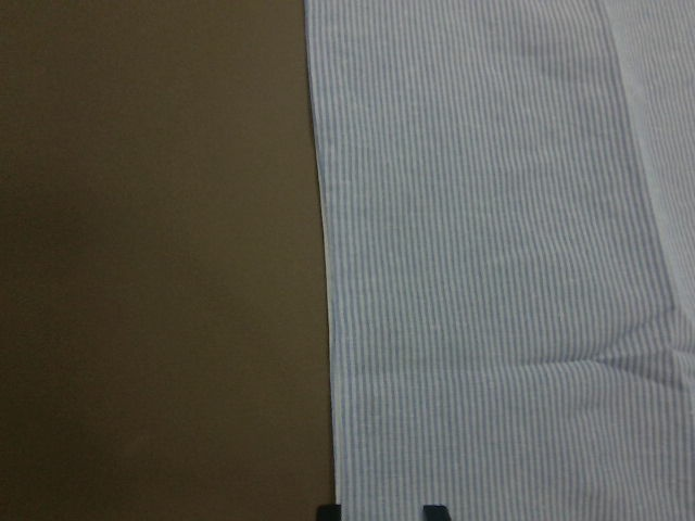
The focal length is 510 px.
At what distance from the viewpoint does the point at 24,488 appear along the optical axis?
154 mm

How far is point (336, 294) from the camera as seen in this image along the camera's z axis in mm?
183

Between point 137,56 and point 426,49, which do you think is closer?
point 137,56

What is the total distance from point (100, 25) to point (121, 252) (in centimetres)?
8.9

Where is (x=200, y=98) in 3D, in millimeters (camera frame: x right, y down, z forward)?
(-56, -62, 191)

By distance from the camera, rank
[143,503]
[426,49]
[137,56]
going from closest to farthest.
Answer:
[143,503]
[137,56]
[426,49]

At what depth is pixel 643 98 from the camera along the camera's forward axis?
0.222 m

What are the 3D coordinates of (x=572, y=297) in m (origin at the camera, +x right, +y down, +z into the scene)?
(0.087, 0.013, 0.195)

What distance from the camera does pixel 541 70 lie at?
21.7cm

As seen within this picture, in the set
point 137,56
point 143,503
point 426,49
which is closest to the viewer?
point 143,503

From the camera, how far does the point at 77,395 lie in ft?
0.531

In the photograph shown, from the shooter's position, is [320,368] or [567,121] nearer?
[320,368]

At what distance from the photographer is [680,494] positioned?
0.187m

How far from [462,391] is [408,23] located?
0.151m

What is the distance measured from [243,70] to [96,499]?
6.25 inches

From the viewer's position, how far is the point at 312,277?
183mm

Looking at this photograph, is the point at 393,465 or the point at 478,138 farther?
the point at 478,138

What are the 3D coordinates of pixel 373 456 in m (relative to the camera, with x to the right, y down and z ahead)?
(0.009, 0.066, 0.173)

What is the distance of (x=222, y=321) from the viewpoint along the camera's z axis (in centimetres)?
17.5

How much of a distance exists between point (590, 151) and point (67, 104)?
20.5 centimetres

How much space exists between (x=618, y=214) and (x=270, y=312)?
0.146 m

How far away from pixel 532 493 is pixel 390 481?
0.052 metres

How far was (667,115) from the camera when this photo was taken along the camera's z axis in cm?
22.3
